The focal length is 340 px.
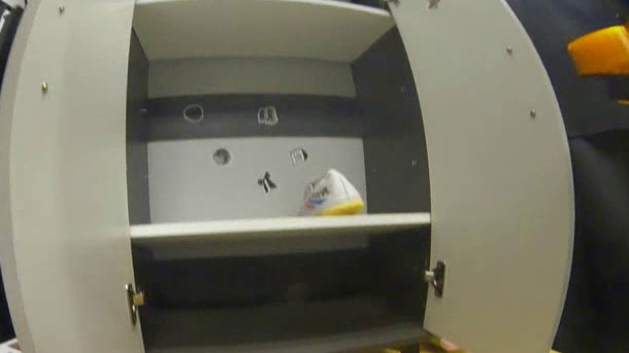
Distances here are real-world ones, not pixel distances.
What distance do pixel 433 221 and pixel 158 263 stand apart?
0.506m

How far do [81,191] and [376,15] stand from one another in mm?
589

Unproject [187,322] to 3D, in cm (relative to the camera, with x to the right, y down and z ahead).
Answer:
(-20.0, 26.5, 45.2)

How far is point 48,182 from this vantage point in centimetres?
17.6

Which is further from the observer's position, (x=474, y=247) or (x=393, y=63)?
(x=393, y=63)

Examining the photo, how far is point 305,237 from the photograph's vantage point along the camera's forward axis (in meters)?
0.651

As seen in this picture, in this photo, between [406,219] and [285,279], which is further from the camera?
[285,279]

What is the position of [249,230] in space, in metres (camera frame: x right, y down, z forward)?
(-0.079, 0.074, 0.390)

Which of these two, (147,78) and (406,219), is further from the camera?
(147,78)

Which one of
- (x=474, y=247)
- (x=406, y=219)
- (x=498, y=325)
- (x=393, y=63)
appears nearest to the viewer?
(x=498, y=325)

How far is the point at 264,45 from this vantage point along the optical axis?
67.2 centimetres

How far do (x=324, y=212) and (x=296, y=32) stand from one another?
1.424ft

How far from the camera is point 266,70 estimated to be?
0.724 metres

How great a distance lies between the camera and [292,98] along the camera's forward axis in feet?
2.383

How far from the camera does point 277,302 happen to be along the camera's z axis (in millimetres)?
583

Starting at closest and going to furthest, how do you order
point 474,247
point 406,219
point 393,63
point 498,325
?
point 498,325
point 474,247
point 406,219
point 393,63

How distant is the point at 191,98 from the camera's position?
2.199 feet

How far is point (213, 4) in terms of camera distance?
0.492m

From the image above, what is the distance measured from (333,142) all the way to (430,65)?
315 millimetres

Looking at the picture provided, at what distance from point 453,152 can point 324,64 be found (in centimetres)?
44.7

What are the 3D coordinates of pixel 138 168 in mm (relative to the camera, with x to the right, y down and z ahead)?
(-303, -28, 521)

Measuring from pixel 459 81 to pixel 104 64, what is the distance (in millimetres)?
445

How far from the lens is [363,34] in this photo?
0.635 m
